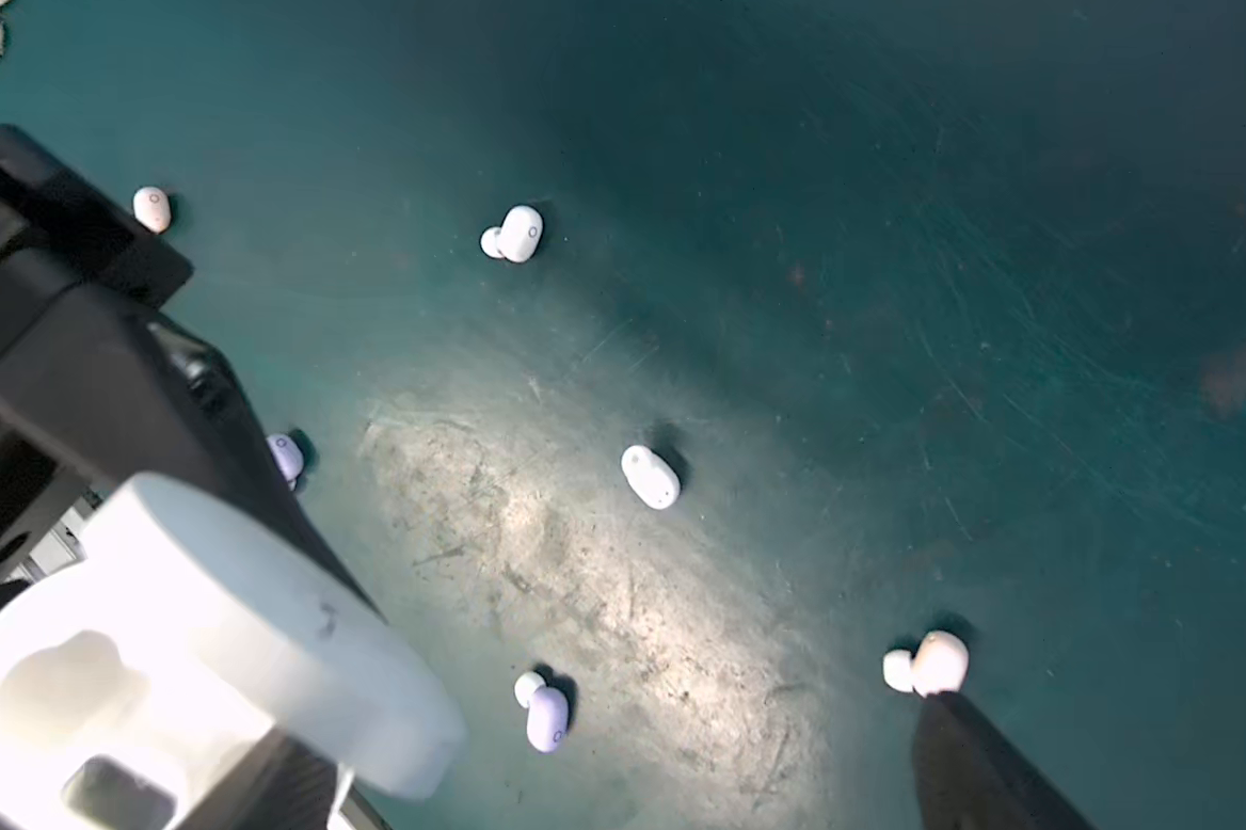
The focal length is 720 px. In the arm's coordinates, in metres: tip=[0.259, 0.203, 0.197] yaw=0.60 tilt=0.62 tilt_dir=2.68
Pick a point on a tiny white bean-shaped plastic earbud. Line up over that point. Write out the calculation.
Tiny white bean-shaped plastic earbud: pixel (542, 697)
Going straight down, the gripper lands at: (754, 502)
Error right in the image ≈ -0.083 m
Error up in the image ≈ -0.074 m
Image right, in the arm's axes = (cos(yaw), sin(yaw)) = (cos(0.60), sin(0.60)) = (0.825, 0.565)
Image up, in the arm's axes = (-sin(yaw), cos(yaw)) = (-0.565, 0.825)
Move = error right × image right + error up × image up = -0.083 × (0.825, 0.565) + (-0.074) × (-0.565, 0.825) = (-0.027, -0.108) m
Goal = tip + move = (0.259, 0.203) + (-0.027, -0.108) = (0.232, 0.095) m
Length of the move = √((-0.027)² + (-0.108)²) = 0.111 m
Lined up to begin with (within 0.02 m)? 0.111 ≥ 0.02, so no
